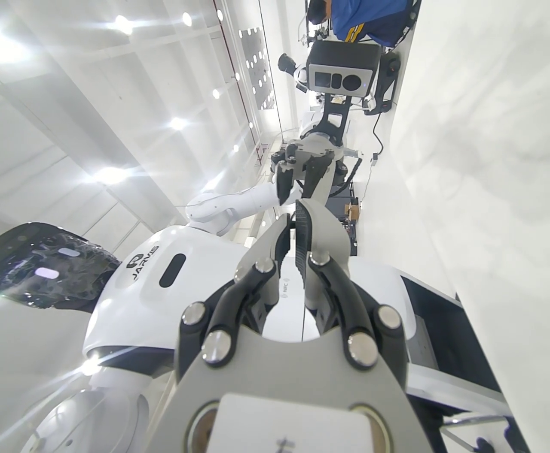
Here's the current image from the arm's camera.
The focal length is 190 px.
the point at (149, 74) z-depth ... 3.89 metres
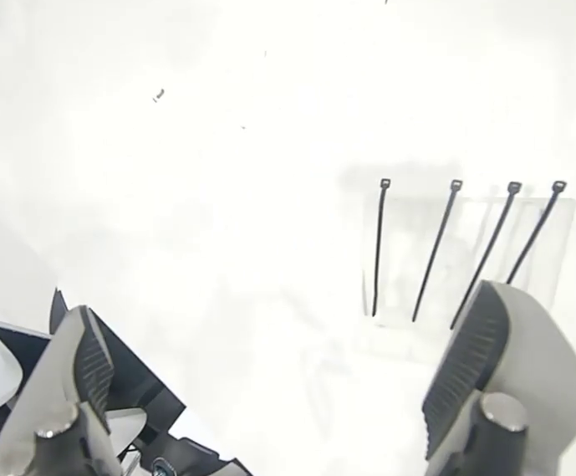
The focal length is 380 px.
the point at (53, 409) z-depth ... 0.08 metres
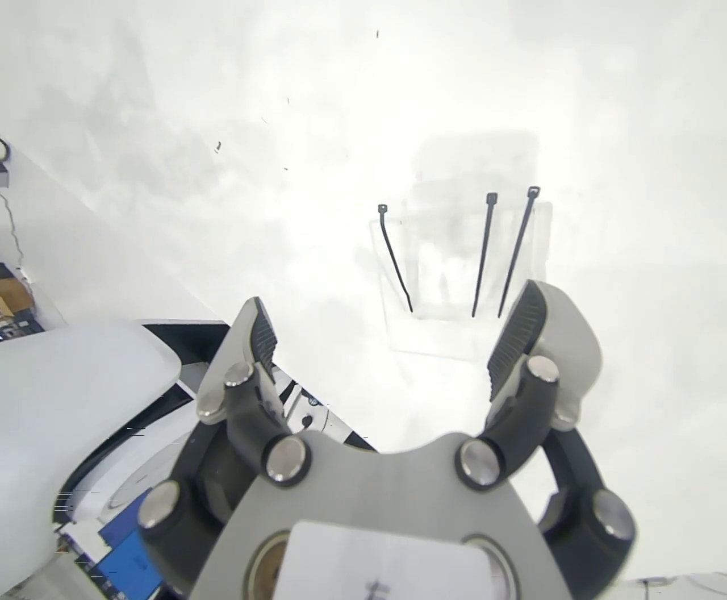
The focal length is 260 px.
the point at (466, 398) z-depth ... 0.22 metres
